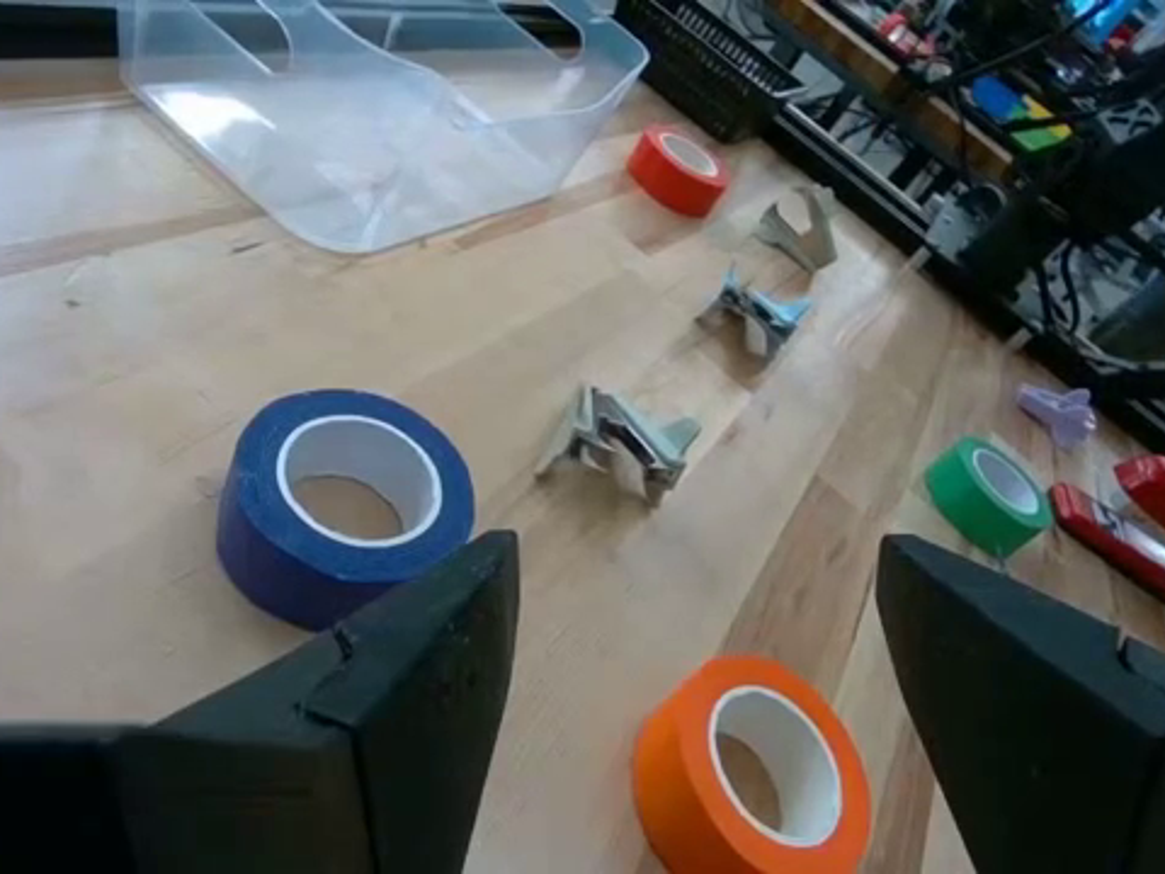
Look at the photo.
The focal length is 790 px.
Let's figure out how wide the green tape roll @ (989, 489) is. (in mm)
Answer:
61 millimeters
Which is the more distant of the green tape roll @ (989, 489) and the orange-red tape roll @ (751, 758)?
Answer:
the green tape roll
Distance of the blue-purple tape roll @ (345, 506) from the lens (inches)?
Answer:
8.8 inches
